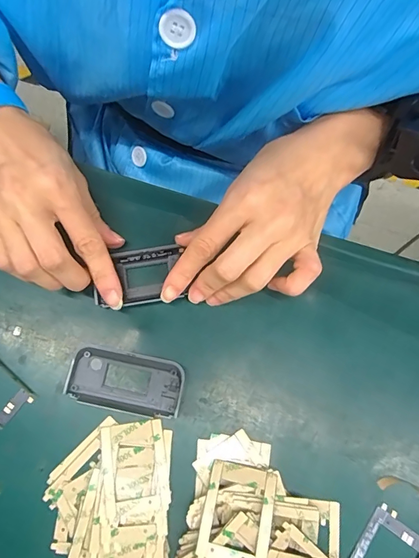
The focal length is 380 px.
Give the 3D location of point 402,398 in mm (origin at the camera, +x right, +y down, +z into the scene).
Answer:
(131, 81, 268)

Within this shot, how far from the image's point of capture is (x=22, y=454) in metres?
0.24

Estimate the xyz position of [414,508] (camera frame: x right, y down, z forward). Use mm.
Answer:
(129, 145, 249)

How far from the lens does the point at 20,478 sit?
0.24 m

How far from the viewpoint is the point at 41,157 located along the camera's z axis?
23.8 centimetres

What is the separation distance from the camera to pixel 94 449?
0.24 m

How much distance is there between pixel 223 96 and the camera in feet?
0.94

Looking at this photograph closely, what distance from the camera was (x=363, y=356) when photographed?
27.6cm

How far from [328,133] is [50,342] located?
0.777 ft

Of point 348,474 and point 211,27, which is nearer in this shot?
point 211,27

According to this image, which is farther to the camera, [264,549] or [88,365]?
[88,365]

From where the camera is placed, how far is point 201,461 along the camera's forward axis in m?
0.25

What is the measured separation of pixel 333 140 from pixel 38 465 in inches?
11.33

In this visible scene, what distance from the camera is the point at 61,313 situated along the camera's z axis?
27.1cm

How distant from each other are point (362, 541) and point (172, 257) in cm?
21.9

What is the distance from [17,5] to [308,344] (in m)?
0.30

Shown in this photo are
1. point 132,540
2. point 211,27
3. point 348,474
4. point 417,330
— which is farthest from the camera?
point 417,330

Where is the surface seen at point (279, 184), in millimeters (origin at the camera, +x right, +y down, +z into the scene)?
(42, -58, 238)

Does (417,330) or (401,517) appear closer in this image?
(401,517)

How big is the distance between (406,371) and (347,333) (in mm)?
46

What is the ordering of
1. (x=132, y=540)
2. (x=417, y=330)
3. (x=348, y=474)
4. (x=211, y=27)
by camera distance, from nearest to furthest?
1. (x=211, y=27)
2. (x=132, y=540)
3. (x=348, y=474)
4. (x=417, y=330)

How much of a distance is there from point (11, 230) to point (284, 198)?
170 millimetres

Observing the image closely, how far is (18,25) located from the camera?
0.27 m
